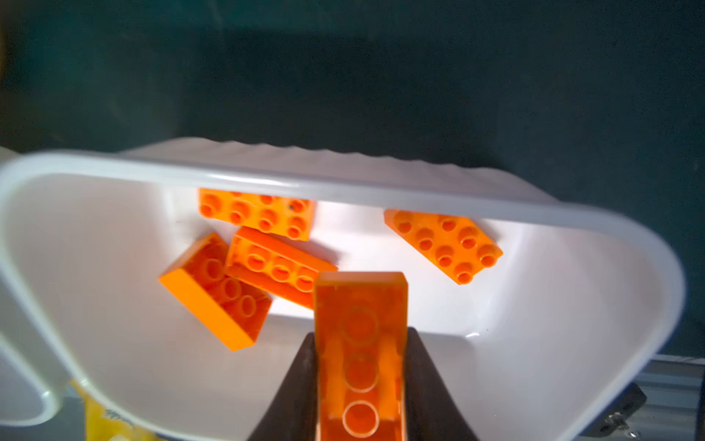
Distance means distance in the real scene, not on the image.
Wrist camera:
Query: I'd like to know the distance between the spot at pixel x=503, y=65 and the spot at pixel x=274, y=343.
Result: 19.9 centimetres.
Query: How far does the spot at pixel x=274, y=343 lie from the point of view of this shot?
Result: 16.8 centimetres.
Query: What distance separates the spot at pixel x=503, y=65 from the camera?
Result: 11.1 centimetres.
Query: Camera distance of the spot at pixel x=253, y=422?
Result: 13.7 centimetres.
